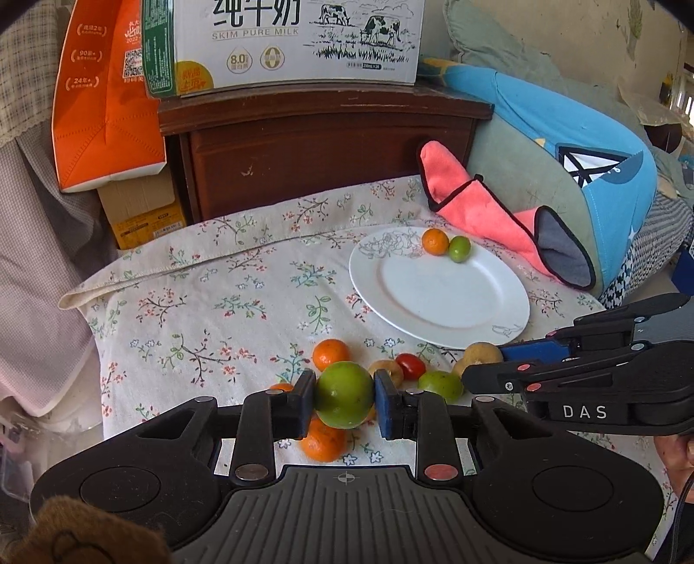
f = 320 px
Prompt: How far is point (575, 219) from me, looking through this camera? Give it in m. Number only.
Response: 0.374

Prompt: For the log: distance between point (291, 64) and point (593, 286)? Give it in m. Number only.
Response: 0.499

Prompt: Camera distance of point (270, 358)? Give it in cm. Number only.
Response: 26.5

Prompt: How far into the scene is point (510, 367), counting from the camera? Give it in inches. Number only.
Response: 6.4

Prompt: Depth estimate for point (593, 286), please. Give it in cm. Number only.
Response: 36.0

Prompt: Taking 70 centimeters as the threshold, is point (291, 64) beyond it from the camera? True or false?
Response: false

